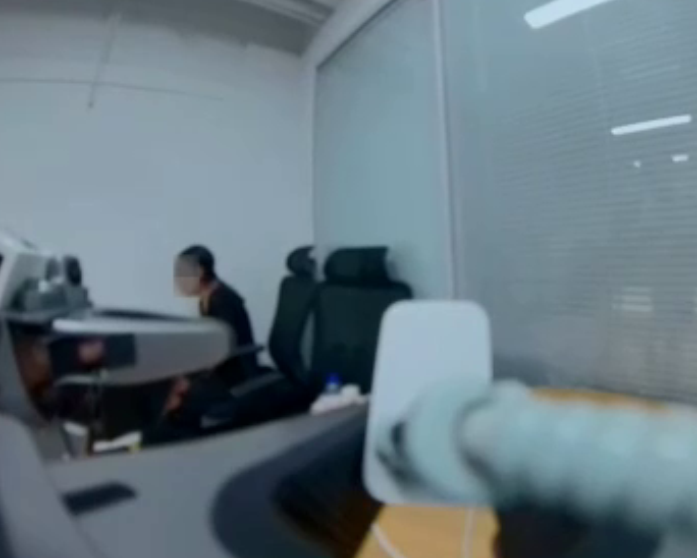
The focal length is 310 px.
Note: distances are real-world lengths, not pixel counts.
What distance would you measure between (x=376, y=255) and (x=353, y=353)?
15.97 inches

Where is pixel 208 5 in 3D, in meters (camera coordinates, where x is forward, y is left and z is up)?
(1.611, 1.049, 1.748)

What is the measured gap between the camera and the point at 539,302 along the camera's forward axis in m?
0.74

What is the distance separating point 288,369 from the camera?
1610 mm

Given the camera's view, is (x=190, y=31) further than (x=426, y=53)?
Yes

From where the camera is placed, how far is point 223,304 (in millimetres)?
1505

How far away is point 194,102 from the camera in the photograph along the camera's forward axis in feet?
5.48

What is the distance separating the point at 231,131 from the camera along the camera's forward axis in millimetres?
1785

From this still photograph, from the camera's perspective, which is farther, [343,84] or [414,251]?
[343,84]

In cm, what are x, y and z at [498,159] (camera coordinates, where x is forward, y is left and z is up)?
(80.0, -43.6, 36.1)

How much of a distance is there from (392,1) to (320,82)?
71.3 cm

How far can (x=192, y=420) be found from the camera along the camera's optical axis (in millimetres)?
1343

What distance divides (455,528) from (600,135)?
2.822 ft

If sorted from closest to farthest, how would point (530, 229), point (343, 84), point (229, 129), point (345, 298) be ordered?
point (530, 229) → point (345, 298) → point (343, 84) → point (229, 129)

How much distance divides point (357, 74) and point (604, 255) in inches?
55.96

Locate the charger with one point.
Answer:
[431,394]

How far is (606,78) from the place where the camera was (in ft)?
1.57

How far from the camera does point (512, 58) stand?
696mm
